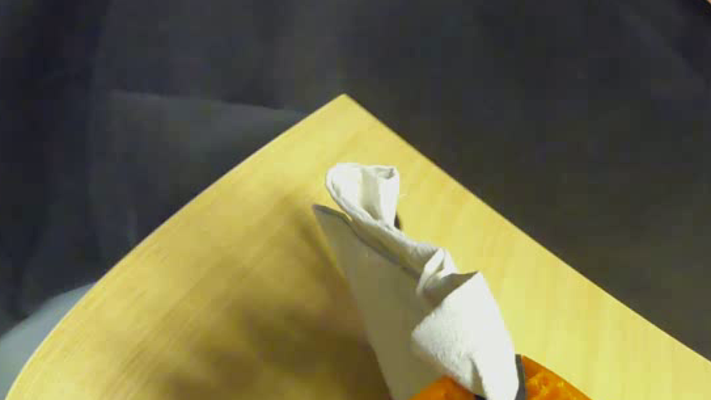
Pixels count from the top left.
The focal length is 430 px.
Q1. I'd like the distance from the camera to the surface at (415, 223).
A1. 0.519 meters

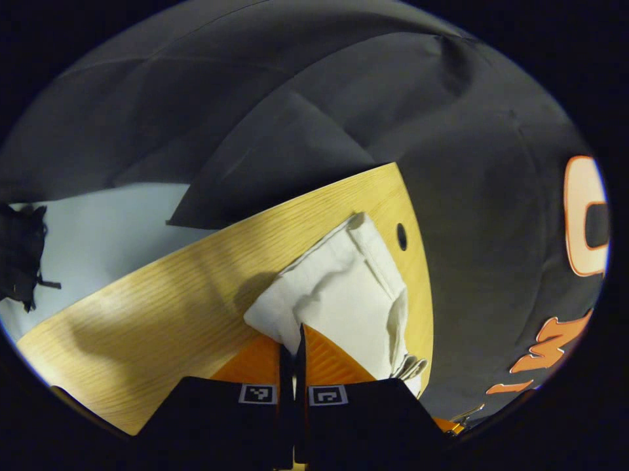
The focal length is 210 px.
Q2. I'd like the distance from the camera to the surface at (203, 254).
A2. 0.119 meters

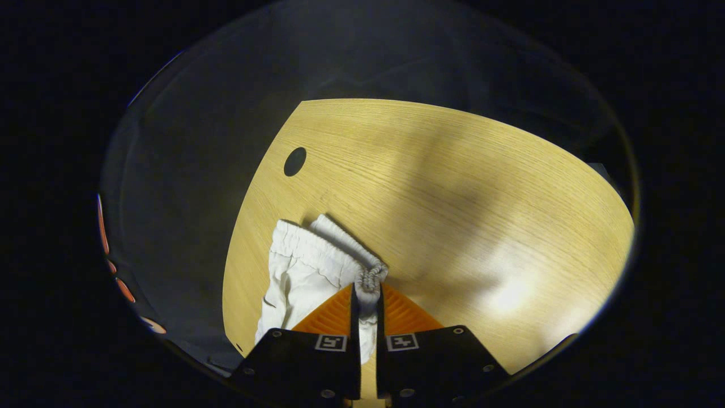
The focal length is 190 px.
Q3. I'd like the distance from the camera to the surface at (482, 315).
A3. 0.098 meters

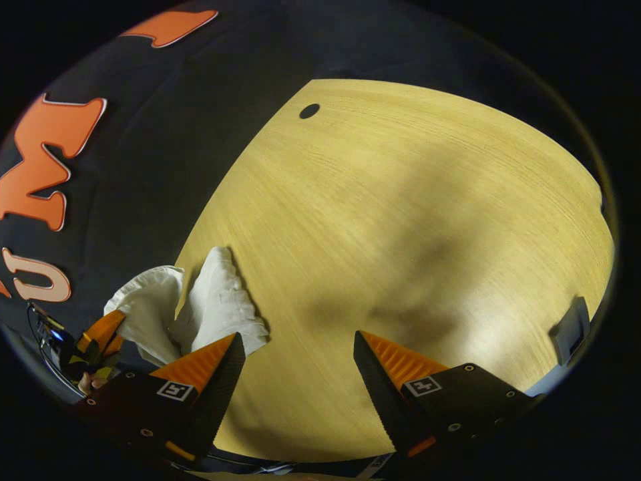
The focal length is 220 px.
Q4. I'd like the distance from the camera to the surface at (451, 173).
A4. 0.213 meters

